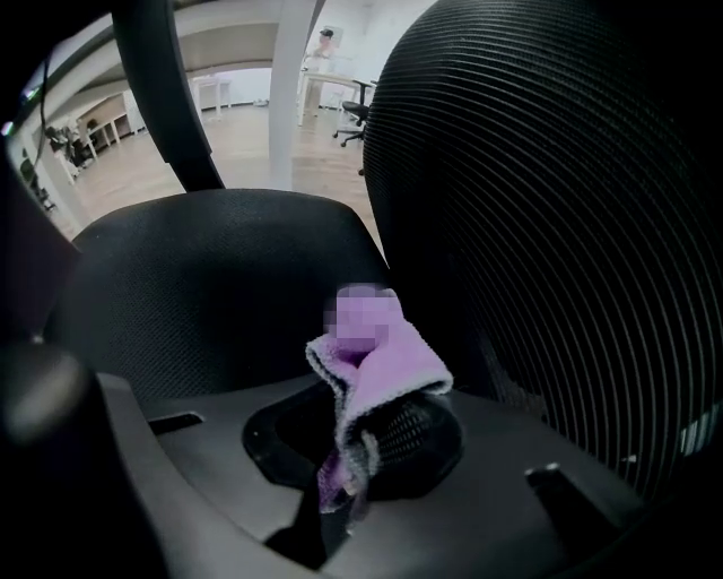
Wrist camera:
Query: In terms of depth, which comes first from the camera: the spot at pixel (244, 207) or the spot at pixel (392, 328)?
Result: spot at pixel (392, 328)
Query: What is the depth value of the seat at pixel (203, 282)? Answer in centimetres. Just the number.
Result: 9.6
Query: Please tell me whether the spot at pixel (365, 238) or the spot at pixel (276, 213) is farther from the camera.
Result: spot at pixel (365, 238)
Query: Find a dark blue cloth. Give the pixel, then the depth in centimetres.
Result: not found
